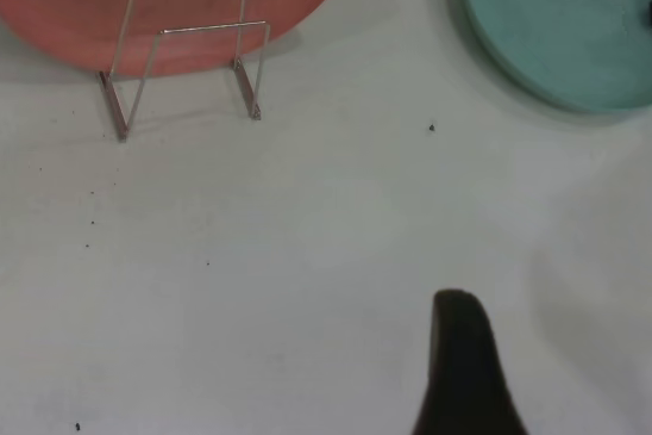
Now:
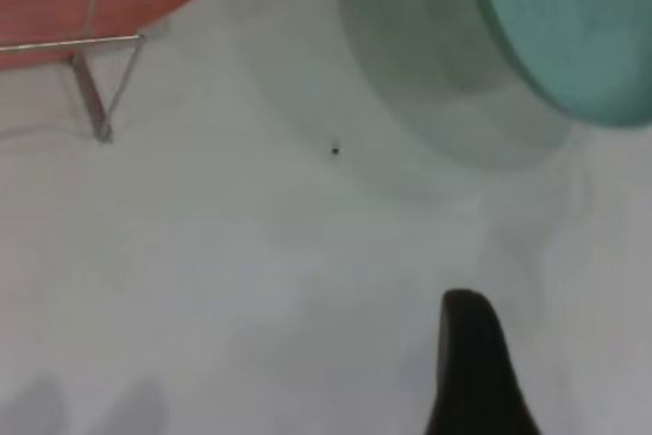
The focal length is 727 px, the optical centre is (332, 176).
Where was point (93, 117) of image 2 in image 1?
[247, 102]
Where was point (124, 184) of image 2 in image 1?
[268, 148]
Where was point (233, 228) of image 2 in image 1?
[349, 181]
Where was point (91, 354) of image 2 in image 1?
[246, 261]
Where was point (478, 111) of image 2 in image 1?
[565, 96]
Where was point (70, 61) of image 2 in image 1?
[232, 65]
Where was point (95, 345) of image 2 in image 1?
[249, 255]
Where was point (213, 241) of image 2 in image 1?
[334, 190]
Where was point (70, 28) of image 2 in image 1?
[230, 41]
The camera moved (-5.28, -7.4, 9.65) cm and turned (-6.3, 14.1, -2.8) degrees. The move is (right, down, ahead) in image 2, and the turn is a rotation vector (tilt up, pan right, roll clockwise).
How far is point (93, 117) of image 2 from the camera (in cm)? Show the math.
Match in image 1: (247, 102)
Lens distortion: small
With the camera's turn undone = (247, 102) rotated by (6.3, -14.1, 2.8) degrees = (59, 3)
Parallax in y = 3 - 117 = -114 px
Pixels from centre = 3 - 176 = -173 px
Depth = (focal length * move down - pixels from centre * move ahead) / parallax = (727 * (-7.4) - (-173) * 9.65) / (-114) = (-5379.8 - (-1669.45)) / (-114) = -3710.35 / (-114) = 32.5 cm
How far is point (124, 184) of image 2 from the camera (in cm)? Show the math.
Match in image 1: (268, 148)
Lens distortion: small
With the camera's turn undone = (268, 148) rotated by (6.3, -14.1, 2.8) degrees = (82, 55)
Parallax in y = 55 - 184 = -129 px
Pixels from centre = 55 - 176 = -121 px
Depth = (focal length * move down - pixels from centre * move ahead) / parallax = (727 * (-7.4) - (-121) * 9.65) / (-129) = (-5379.8 - (-1167.65)) / (-129) = -4212.15 / (-129) = 32.7 cm
